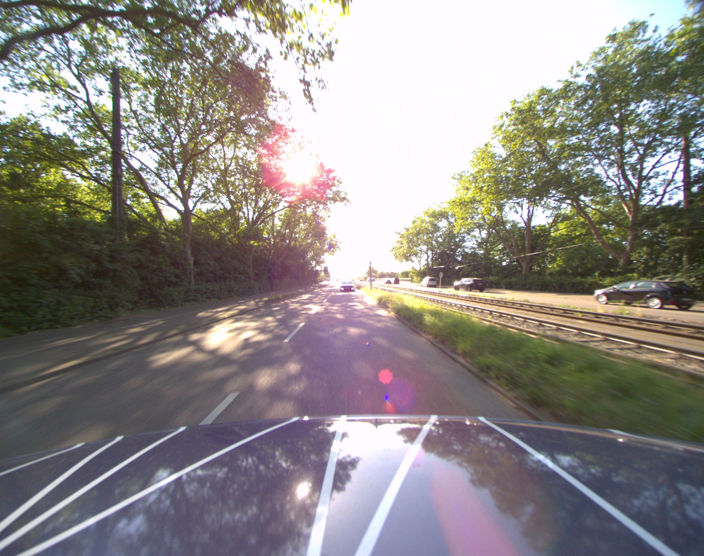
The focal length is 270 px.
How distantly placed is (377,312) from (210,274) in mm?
13740

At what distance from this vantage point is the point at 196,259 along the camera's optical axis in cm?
1778

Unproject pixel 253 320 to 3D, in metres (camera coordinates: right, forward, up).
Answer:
(-4.34, 11.59, -1.87)

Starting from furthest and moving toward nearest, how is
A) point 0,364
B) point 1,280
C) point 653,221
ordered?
1. point 653,221
2. point 1,280
3. point 0,364

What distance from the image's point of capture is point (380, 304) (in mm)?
15632

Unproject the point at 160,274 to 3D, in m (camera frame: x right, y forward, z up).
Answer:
(-9.89, 13.51, 0.18)

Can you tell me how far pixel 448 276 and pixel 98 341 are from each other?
5575 cm

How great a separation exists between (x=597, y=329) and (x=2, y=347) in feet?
50.9

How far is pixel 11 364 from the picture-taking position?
17.4ft

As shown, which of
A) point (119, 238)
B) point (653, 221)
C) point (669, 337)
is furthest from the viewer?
point (653, 221)

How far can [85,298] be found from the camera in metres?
9.90

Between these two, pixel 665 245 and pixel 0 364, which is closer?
pixel 0 364

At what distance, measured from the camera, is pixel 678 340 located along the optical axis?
632 centimetres

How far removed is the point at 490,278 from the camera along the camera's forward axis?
38.6 meters

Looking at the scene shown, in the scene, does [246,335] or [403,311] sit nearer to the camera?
[246,335]

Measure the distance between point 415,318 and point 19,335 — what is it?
37.8 feet

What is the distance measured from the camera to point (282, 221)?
129 ft

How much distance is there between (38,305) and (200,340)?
5.05 m

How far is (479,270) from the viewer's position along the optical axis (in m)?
42.6

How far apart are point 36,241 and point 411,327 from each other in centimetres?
1184

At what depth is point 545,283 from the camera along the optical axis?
1125 inches

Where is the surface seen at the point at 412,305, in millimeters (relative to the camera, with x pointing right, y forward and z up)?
(2717, 12235, -1257)
